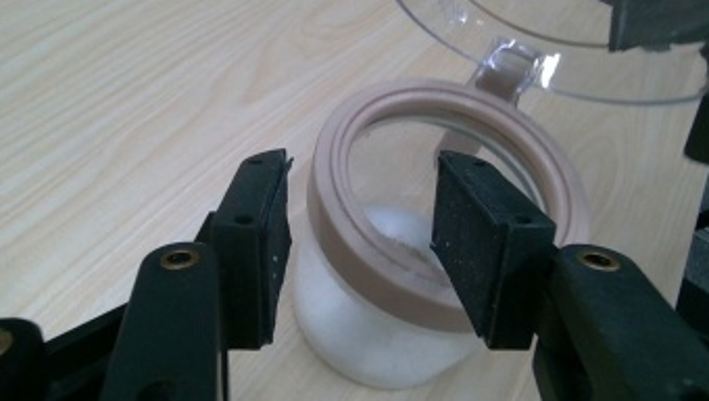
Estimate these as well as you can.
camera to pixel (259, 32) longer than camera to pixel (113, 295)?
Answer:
yep
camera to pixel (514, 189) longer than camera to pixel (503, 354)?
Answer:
nope
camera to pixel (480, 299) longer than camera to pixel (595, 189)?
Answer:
nope
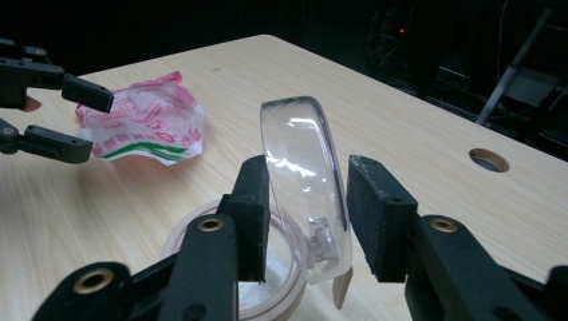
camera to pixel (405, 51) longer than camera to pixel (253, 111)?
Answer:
yep
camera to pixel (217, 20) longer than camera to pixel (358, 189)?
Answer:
yep
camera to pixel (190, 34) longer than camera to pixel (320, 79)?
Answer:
yep
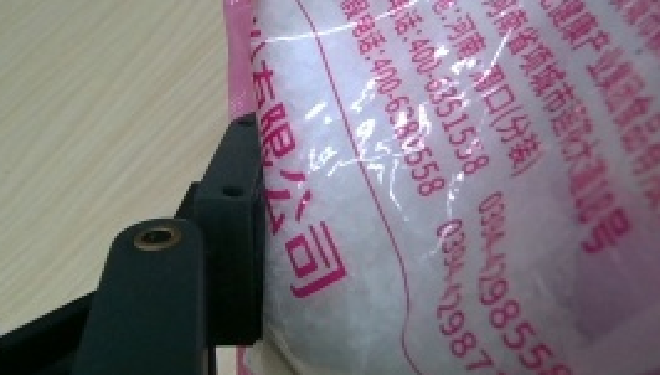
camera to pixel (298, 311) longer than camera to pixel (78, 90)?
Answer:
nope
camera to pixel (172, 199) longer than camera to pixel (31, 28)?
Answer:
nope
